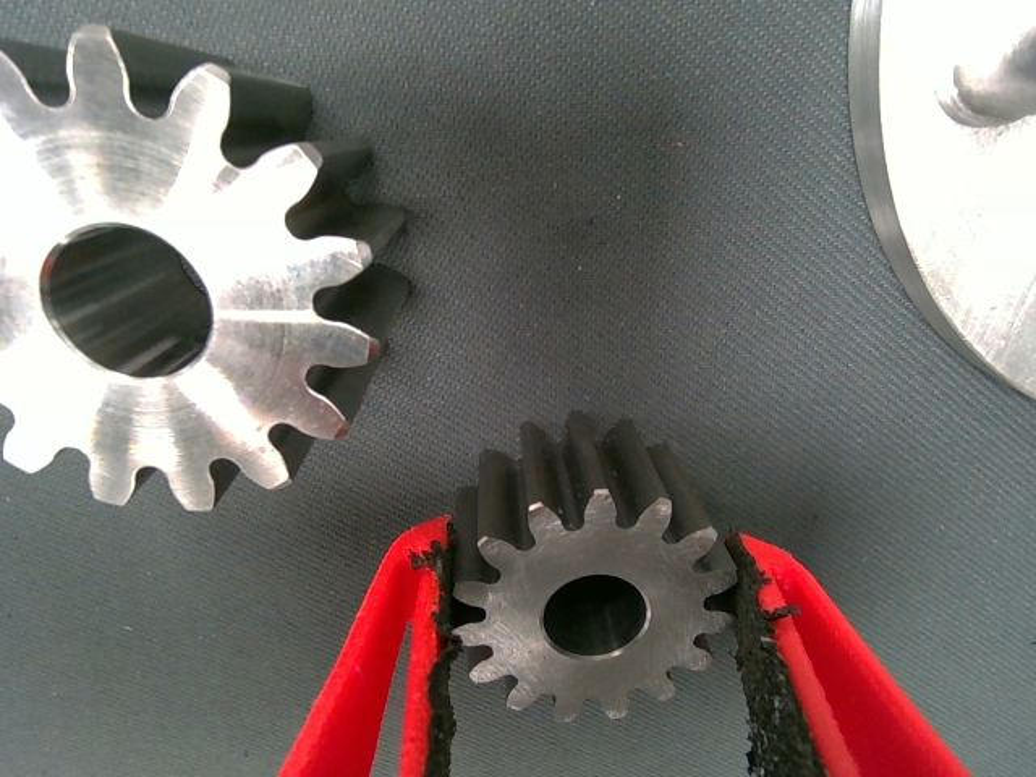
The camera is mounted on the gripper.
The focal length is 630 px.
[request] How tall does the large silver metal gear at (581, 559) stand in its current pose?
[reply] 2.9 cm
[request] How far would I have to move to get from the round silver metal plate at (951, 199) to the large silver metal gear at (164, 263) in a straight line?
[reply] 10.4 cm
